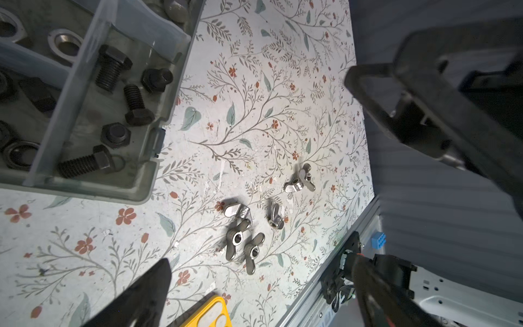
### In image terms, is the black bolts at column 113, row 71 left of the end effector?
Yep.

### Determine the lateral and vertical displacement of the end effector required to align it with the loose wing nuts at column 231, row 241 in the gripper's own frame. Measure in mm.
39 millimeters to the left, 114 millimeters down.

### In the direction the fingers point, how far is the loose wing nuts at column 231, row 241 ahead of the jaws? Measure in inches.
4.7 inches.

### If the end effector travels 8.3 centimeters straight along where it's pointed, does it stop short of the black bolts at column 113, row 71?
Yep.

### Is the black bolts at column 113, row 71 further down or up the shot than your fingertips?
Up.

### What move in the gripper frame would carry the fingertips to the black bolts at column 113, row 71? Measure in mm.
133 millimeters to the left, 83 millimeters up, 125 millimeters forward.

